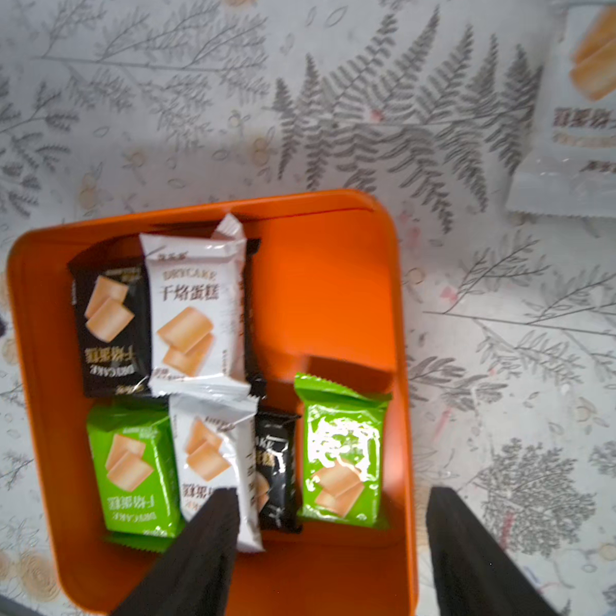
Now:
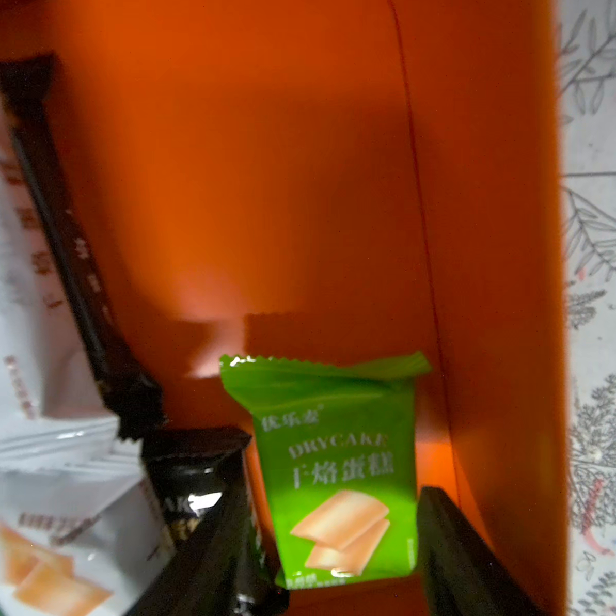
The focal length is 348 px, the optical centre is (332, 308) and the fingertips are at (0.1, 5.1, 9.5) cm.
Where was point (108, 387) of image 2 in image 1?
[247, 374]
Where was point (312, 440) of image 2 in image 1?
[331, 425]
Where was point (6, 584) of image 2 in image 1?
[185, 452]
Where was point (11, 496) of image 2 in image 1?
[202, 409]
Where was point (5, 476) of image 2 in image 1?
[200, 402]
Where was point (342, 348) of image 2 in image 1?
[350, 381]
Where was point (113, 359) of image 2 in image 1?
[251, 363]
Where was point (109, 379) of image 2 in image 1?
[248, 371]
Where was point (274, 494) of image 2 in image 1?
[306, 453]
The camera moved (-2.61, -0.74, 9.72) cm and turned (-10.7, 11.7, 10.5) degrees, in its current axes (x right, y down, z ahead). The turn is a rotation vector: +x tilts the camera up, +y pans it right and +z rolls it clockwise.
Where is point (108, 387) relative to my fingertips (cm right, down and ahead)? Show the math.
Same point in image 1: (247, 374)
Lens distortion: small
Corrected for the turn = (247, 374) rotated by (10.7, -11.7, -10.5) degrees = (178, 332)
Disparity in x = 178 - 108 = 70 px
Pixels from centre = 178 - 332 = -154 px
Depth = (focal length * move right - pixels from centre * move ahead) / disparity = (348 * (-2.61) - (-154) * 9.72) / 70 = (-908.28 - (-1496.88)) / 70 = 588.6 / 70 = 8.4 cm
Right of the camera = (x - centre x) * depth / focal length = (108 - 332) * 8.4 / 348 = -5.4 cm
Down from the camera = (y - centre y) * depth / focal length = (387 - 308) * 8.4 / 348 = 1.9 cm
From the fingertips = (right, down, depth) - fingertips = (-5.4, 1.9, 8.4) - (0.1, 5.1, 9.5) = (-5.5, -3.2, -1.1) cm
Would closing now pinch that exact spot? no
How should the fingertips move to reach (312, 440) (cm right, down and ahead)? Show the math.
Same point in image 1: (331, 425)
Lens distortion: small
Corrected for the turn = (331, 425) rotated by (10.7, -11.7, -10.5) degrees = (276, 362)
Disparity in y = 362 - 440 = -78 px
Pixels from centre = 362 - 308 = 54 px
Depth = (focal length * move down - pixels from centre * move ahead) / disparity = (348 * (-0.74) - 54 * 9.72) / (-78) = (-257.52 - 524.88) / (-78) = -782.4 / (-78) = 10.0 cm
Right of the camera: about -0.6 cm
Down from the camera: about 3.5 cm
From the fingertips = (right, down, depth) - fingertips = (-0.6, 3.5, 10.0) - (0.1, 5.1, 9.5) = (-0.7, -1.6, 0.5) cm
Would closing now pinch that exact spot? maybe
